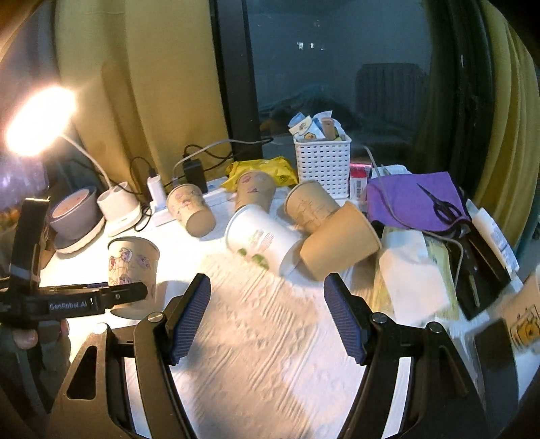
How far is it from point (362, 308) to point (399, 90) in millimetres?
695

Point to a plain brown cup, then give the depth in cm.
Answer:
(338,241), 20.5 cm

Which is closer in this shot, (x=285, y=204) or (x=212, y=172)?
(x=285, y=204)

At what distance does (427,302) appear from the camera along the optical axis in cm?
12.8

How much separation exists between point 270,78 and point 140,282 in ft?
1.471

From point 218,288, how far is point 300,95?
0.436 metres

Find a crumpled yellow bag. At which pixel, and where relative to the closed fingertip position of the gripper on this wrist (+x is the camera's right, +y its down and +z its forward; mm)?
(284,174), offset (31, -124, 247)

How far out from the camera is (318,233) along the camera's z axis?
8.76 inches

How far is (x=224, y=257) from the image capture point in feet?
0.962

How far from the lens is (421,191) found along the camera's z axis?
0.298 meters

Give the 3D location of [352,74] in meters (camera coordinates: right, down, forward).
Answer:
(0.224, -0.382, 0.408)

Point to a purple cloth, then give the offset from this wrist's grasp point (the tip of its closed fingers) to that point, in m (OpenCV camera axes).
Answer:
[412, 203], offset (0.242, -0.067, 0.157)

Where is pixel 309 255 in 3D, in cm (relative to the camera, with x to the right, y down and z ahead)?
(4.5, 3.6, 21.6)

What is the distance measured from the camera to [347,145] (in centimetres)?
32.0

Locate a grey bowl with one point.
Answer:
(73,214)

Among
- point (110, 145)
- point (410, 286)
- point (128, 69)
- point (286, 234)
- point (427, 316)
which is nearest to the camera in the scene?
point (427, 316)

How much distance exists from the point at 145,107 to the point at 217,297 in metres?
0.369

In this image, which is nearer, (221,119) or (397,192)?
(397,192)

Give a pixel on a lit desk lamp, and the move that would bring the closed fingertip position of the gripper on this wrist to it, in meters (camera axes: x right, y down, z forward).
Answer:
(118, 206), offset (-0.334, -0.070, 0.251)

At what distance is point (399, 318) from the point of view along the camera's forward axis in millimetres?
135

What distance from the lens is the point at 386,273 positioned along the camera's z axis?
6.72 inches

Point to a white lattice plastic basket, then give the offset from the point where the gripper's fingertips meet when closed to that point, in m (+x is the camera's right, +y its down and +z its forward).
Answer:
(322, 164), offset (0.096, -0.136, 0.213)

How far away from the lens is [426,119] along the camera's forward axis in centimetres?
53.1
